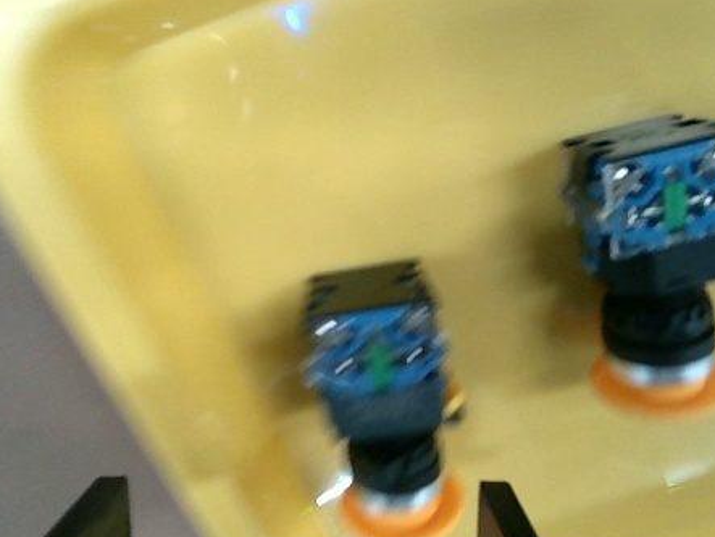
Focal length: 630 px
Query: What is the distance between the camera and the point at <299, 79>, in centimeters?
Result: About 16.2 centimetres.
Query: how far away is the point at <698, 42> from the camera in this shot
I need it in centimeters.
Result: About 16.5 centimetres.
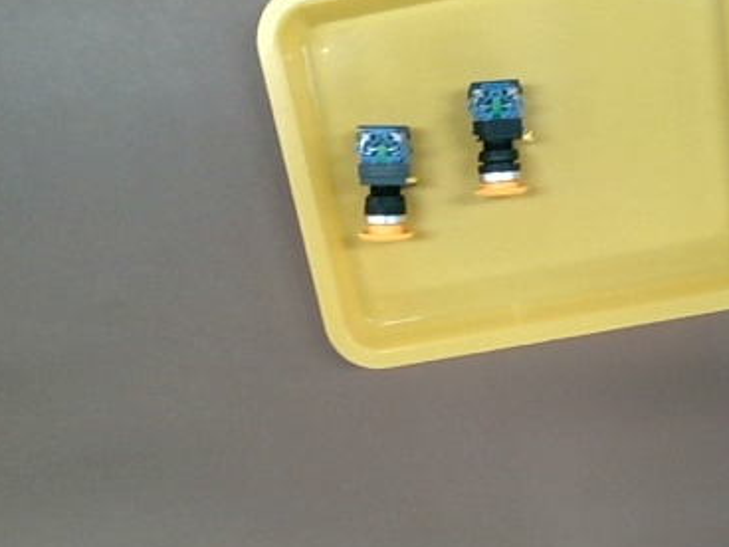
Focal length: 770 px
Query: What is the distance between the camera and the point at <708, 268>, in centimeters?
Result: About 53.3 centimetres.
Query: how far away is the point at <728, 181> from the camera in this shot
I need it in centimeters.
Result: About 51.7 centimetres.
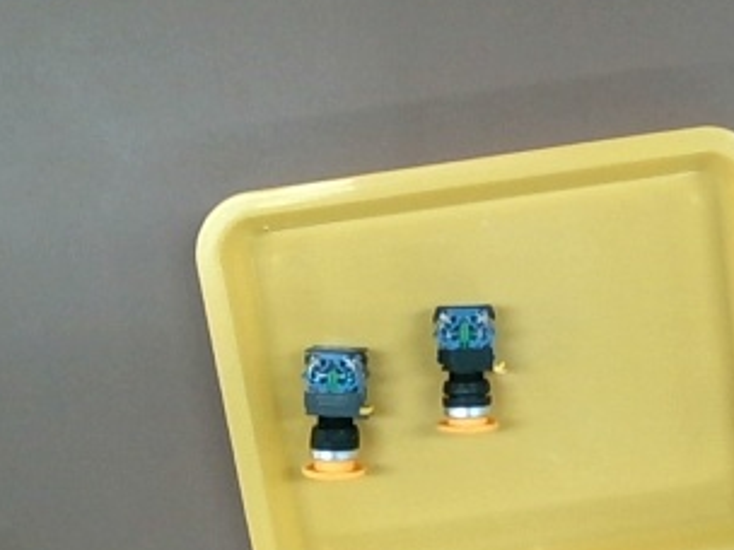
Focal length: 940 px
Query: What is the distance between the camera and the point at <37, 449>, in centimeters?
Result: About 61.6 centimetres.
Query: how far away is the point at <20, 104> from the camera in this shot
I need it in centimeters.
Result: About 60.2 centimetres.
